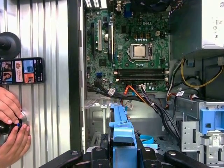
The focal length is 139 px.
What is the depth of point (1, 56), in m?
0.42
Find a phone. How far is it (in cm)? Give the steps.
Location: (23, 71)
Endpoints: (21, 58), (22, 83)
Size in the image = sqrt((22 - 21)^2 + (83 - 58)^2) = 25 px
Real size ≈ 7.5 cm
Depth = focal length * real size / size in the image = 139 * 7.5 / 25 = 41.7 cm
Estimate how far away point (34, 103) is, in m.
0.43
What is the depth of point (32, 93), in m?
0.43
